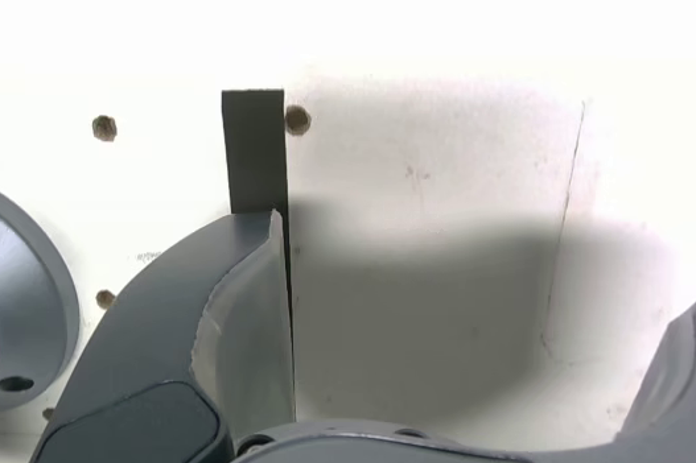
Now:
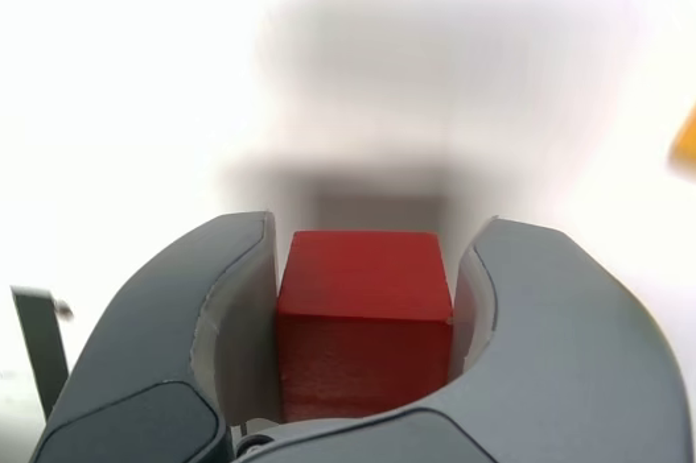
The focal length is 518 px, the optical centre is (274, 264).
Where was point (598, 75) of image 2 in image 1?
out of view
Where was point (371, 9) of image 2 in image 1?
out of view
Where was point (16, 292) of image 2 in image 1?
[227, 97]
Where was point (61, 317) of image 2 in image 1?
[290, 132]
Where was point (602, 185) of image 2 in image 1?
out of view
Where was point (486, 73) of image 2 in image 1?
out of view
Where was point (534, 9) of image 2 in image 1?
out of view
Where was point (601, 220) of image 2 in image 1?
out of view
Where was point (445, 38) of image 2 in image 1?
out of view
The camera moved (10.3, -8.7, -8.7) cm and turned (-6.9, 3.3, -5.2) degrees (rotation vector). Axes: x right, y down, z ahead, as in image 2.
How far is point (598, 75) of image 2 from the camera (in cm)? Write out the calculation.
Same point in image 1: out of view, so can't triangulate
Depth by eye ≈ 17.0 cm
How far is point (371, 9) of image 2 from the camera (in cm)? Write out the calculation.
Same point in image 1: out of view, so can't triangulate
Depth by eye ≈ 16.7 cm
